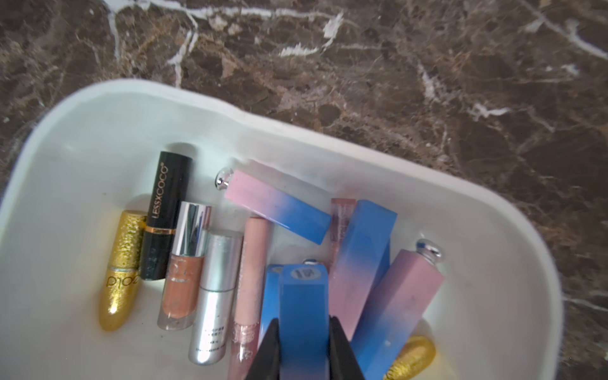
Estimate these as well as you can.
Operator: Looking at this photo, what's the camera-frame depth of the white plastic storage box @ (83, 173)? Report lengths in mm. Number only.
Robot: 115
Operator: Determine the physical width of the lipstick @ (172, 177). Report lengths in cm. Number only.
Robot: 1.8
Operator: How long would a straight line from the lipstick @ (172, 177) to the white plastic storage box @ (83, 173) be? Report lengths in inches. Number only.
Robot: 1.6
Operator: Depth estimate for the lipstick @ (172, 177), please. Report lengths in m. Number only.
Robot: 0.140
